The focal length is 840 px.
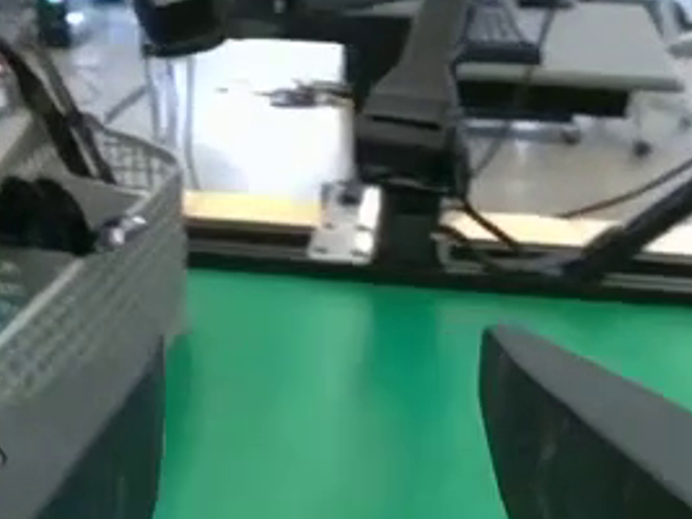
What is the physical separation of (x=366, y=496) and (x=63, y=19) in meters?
4.465

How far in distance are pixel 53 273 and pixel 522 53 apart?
0.867 metres

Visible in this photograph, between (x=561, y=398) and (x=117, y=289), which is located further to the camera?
(x=117, y=289)

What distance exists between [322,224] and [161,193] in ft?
0.781

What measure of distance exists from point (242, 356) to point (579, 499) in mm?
533

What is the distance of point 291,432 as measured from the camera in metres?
0.534

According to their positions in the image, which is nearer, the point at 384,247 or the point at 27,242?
the point at 27,242

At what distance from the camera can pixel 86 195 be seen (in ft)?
1.814

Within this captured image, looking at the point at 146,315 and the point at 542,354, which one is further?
the point at 146,315

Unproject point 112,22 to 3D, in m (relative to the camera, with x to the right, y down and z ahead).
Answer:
(-1.386, -1.404, 4.810)

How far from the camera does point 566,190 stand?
3.108 m

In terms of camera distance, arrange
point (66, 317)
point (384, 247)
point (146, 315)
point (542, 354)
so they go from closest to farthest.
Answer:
point (542, 354)
point (66, 317)
point (146, 315)
point (384, 247)

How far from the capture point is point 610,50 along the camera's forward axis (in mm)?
1275

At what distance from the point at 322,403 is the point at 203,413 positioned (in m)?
0.079

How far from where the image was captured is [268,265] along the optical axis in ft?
2.382

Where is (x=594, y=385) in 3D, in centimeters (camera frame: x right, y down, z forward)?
(2.6, 1.3, 9.2)

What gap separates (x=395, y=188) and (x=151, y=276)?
24.0cm

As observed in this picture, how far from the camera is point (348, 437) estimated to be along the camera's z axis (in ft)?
1.752

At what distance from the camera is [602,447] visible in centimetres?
8.0

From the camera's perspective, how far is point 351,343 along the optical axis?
632 mm

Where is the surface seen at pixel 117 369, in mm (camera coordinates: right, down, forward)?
(-25, 12, 90)

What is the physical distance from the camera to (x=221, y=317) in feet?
2.150

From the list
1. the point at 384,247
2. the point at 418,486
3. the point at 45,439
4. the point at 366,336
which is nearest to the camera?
the point at 45,439
